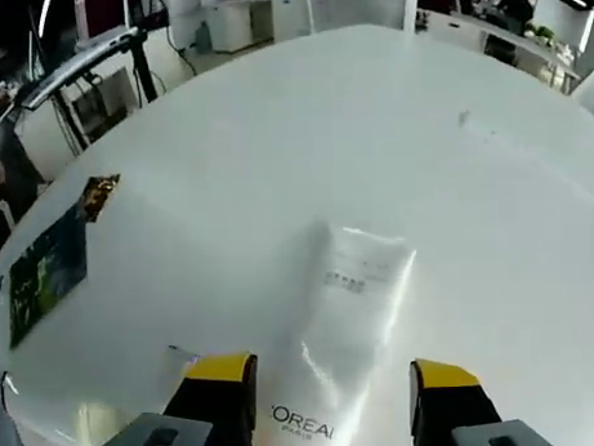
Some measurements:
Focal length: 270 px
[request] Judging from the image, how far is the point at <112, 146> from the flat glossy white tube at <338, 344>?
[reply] ~37.7 cm
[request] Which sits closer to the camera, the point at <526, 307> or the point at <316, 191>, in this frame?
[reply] the point at <526, 307>
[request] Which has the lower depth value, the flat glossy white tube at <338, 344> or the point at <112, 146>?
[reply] the flat glossy white tube at <338, 344>
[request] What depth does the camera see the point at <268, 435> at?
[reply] ~8.8 cm
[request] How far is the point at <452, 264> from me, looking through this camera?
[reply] ~15.9 cm
